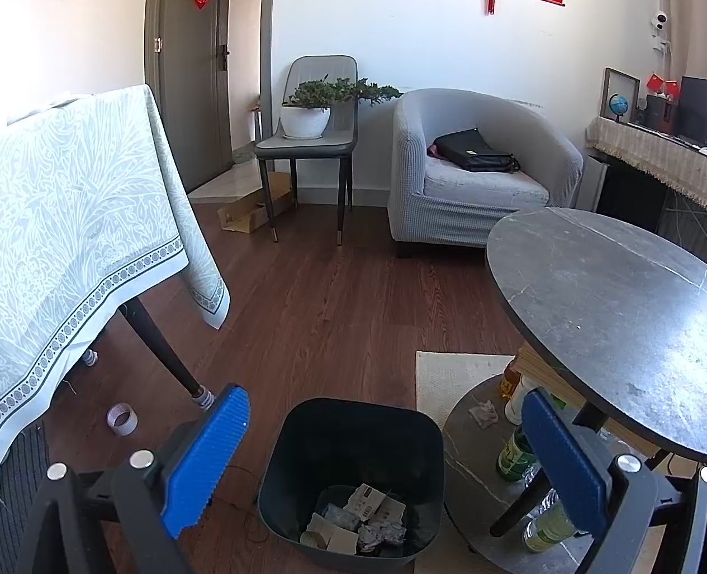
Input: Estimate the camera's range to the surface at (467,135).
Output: 140.6 cm
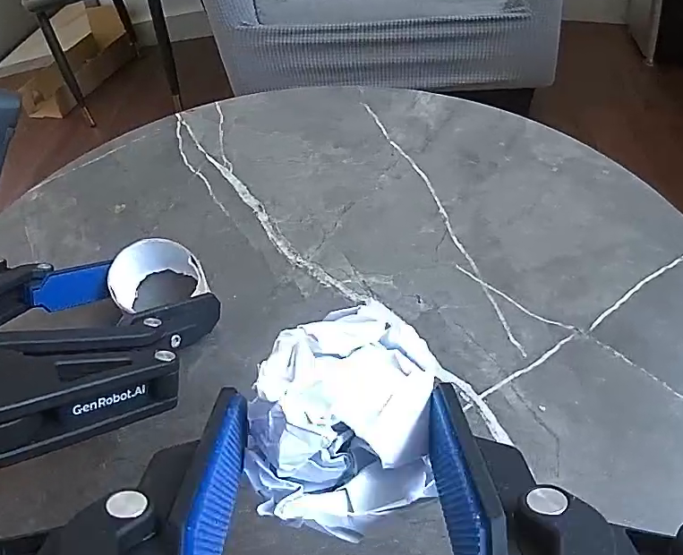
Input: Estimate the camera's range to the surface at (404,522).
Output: 17.9 cm
